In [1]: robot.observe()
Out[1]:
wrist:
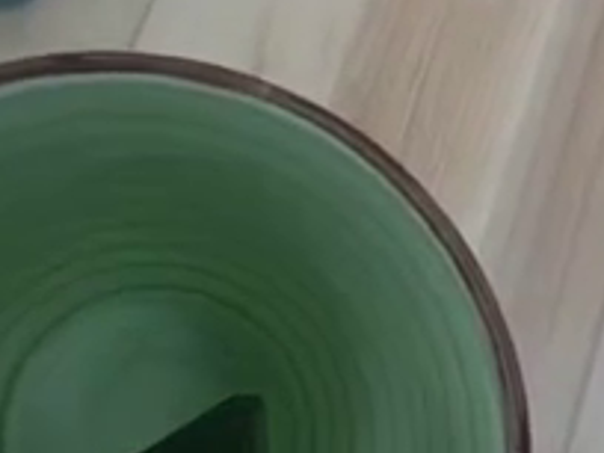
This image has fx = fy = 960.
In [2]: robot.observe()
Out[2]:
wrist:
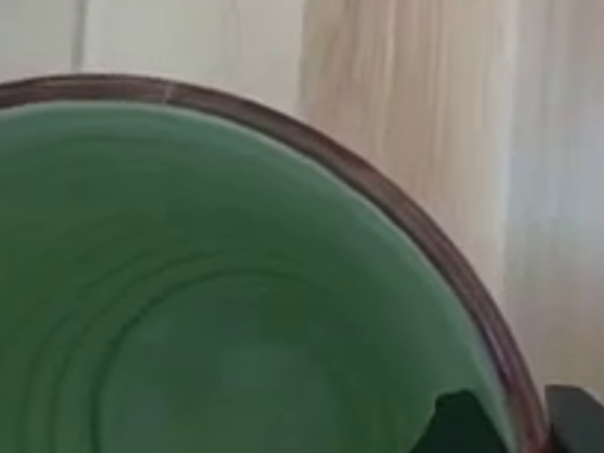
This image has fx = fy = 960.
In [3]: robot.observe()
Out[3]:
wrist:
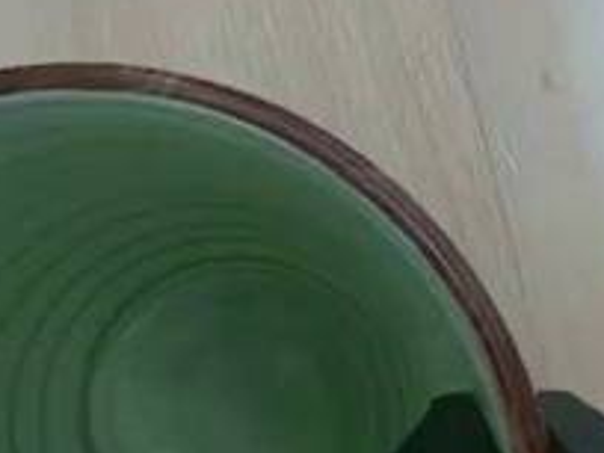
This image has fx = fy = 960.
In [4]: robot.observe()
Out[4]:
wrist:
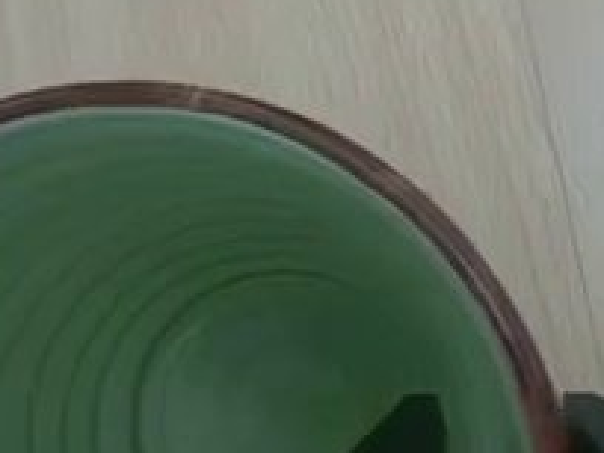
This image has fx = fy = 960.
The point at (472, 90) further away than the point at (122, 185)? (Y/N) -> Y
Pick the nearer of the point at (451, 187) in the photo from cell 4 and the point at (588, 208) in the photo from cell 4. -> the point at (451, 187) in the photo from cell 4
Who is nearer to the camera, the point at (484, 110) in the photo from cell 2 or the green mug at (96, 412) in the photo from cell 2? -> the green mug at (96, 412) in the photo from cell 2
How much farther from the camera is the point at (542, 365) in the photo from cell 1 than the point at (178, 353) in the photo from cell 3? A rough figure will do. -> 0.05 m
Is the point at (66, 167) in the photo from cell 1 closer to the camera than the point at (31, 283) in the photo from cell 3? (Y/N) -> Y
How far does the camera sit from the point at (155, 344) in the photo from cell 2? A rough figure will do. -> approximately 0.17 m
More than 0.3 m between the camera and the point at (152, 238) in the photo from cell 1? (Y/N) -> N
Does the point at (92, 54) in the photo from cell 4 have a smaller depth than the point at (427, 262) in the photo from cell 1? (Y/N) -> N
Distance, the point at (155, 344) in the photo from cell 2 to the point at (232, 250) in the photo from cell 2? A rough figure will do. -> approximately 0.03 m
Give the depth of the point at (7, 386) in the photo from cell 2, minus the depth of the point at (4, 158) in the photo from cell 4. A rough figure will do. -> 0.04 m
